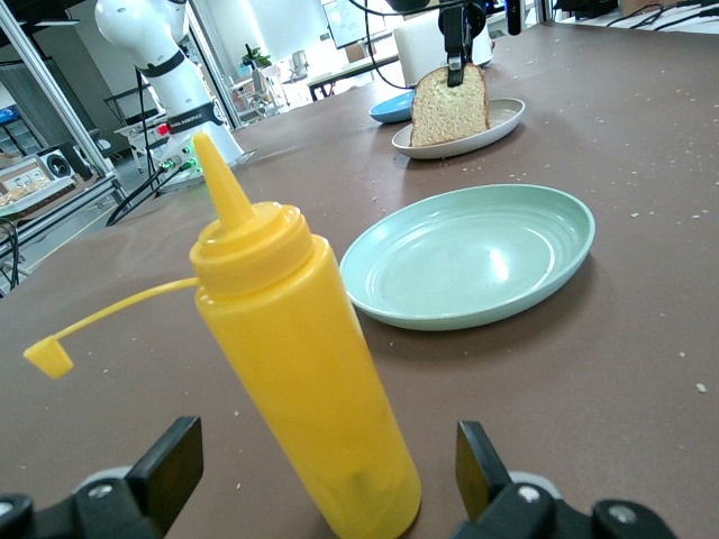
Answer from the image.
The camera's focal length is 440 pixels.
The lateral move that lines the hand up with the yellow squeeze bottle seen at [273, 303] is 1.5 centimetres left.
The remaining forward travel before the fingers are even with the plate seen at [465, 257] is 20.3 centimetres.
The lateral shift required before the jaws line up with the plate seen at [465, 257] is 9.8 centimetres right.
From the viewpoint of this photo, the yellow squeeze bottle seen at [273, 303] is 12.5 centimetres away.
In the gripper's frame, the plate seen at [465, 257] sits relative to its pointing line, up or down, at 4.8 centimetres up.
